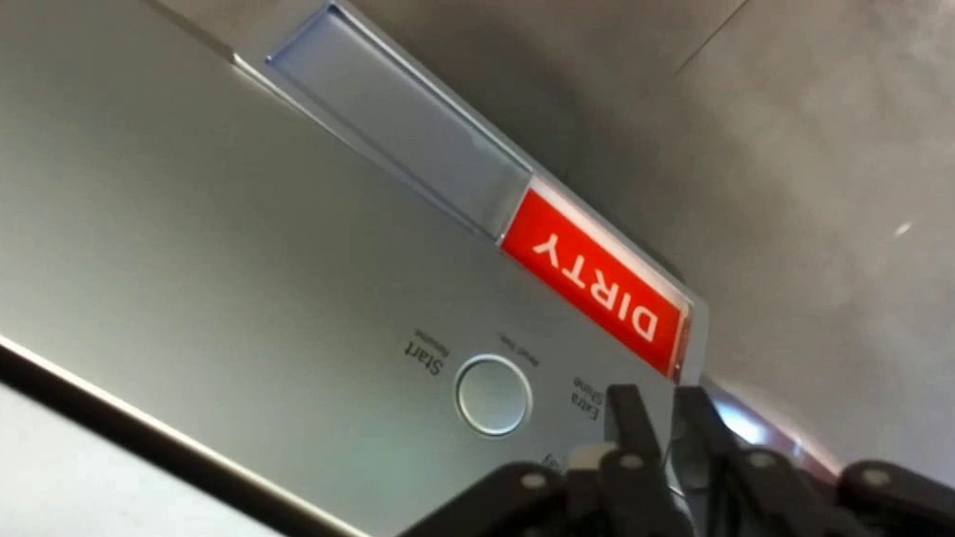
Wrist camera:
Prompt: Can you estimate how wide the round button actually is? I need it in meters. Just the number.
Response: 0.023

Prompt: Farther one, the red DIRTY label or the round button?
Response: red DIRTY label

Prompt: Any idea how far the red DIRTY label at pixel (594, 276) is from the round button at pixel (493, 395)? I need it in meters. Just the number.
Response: 0.072

